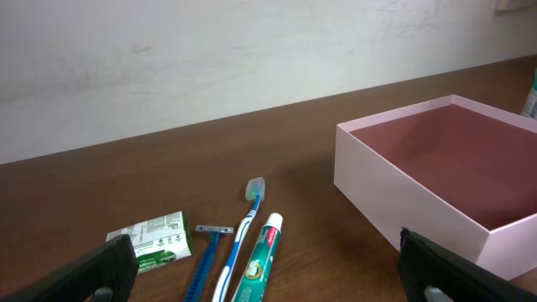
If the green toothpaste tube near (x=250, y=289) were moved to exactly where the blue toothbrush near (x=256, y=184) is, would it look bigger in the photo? No
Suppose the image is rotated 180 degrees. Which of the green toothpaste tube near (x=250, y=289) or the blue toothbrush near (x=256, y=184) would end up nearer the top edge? The green toothpaste tube
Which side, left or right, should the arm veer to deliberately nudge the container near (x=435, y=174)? Right
